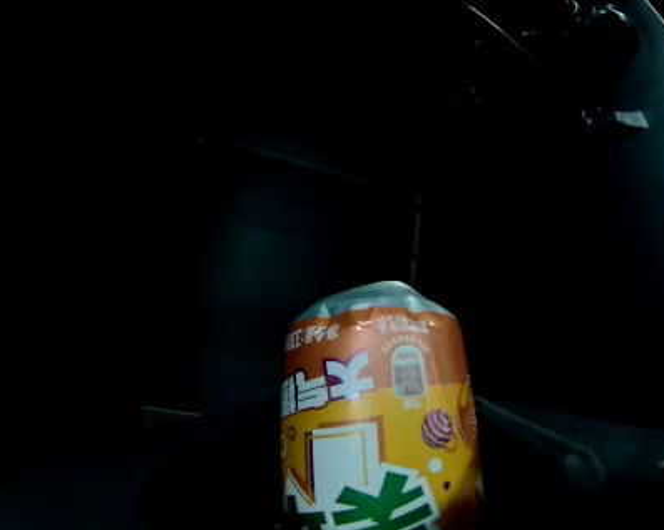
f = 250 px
**which one closer to camera, the surface at (276, 157) or the orange-and-green aluminium drink can @ (373, 438)?**
The orange-and-green aluminium drink can @ (373, 438)

**Please report the distance between the lens and the surface at (457, 428). A rough figure will do.**
55 millimeters

**I'd like to know the distance between the surface at (221, 308) and the orange-and-green aluminium drink can @ (373, 438). A rough figure will do.**
231 millimeters

**Tell me the distance from the viewpoint to the surface at (460, 415). A rough figure will do.**
58 millimeters

**Report the depth value at the surface at (245, 221). A rough figure will do.**
266 millimeters

**Can you tell how far the surface at (291, 224) is from the camera? A rough figure will do.**
276 millimeters

**Please estimate how far the surface at (460, 415) lies from the surface at (398, 361). A rough figure will do.**
25 millimeters

**Could you work out the distance between the surface at (276, 157) and the surface at (457, 428)? A rough figure will do.**
298 millimeters

